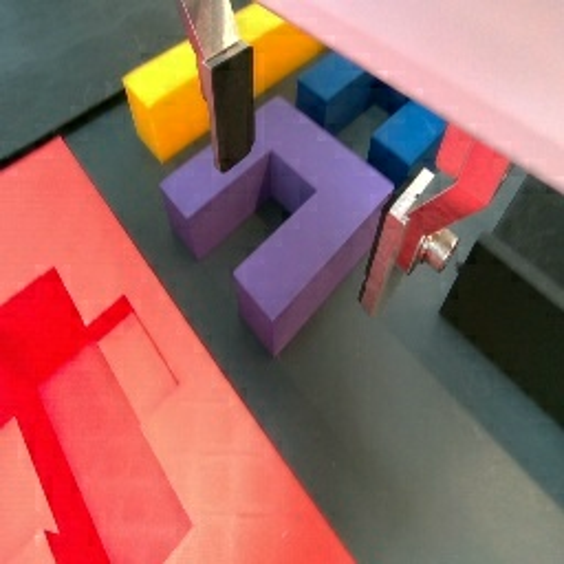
From the camera, how far is point [56, 543]? Give it in cm. Return JSON.
Answer:
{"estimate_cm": 10.7}
So how far away from us is point [62, 179] in this picture? Give it in cm. Return JSON.
Answer:
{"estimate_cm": 17.1}
Report the depth value at point [106, 366]. Give it in cm. Return JSON.
Answer:
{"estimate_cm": 17.7}
From the camera, how far is point [362, 179]? Give it in cm. Return JSON.
Answer:
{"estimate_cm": 20.5}
